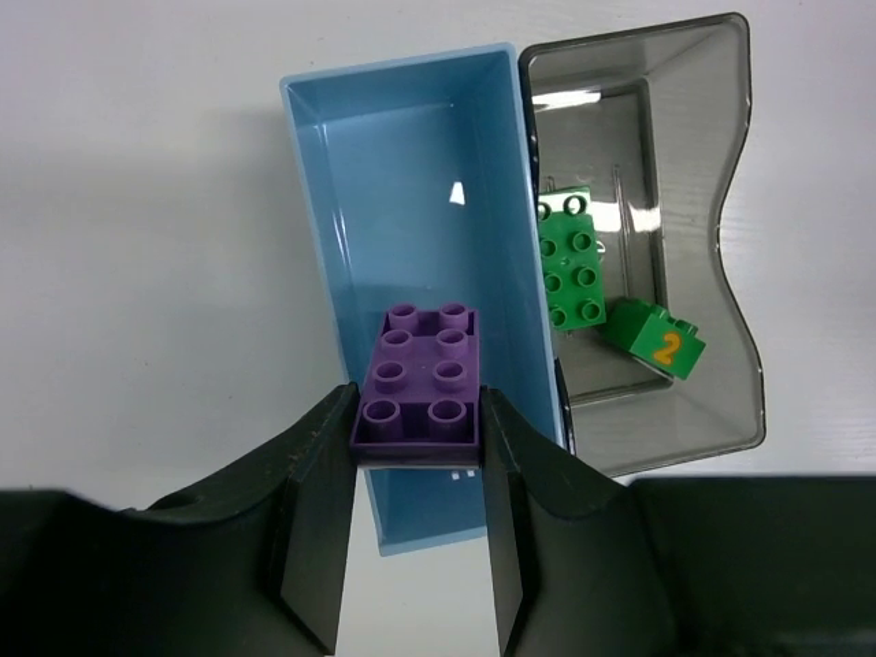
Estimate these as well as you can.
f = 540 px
If a photographer sorted just the purple brick at [418, 407] and the small green brick at [567, 236] into near and far layers, would the small green brick at [567, 236] go in the background or the foreground?

the background

Wedging a spacer between the small green brick at [567, 236] and the purple brick at [418, 407], should it be placed just right or left of the purple brick at [418, 407] in the image?

right

In the OpenGL convention, where the camera looks down the negative z axis, which object has a z value nearer to zero, the small green brick at [567, 236] or the purple brick at [418, 407]?

the purple brick

Reading the photo as a north-up map, which of the purple brick at [418, 407] or the small green brick at [567, 236] would you reach first when walking in from its northern edge?

the small green brick

Which has fewer pixel columns between it and the image's left edge: the purple brick at [418, 407] or the small green brick at [567, 236]?

the purple brick

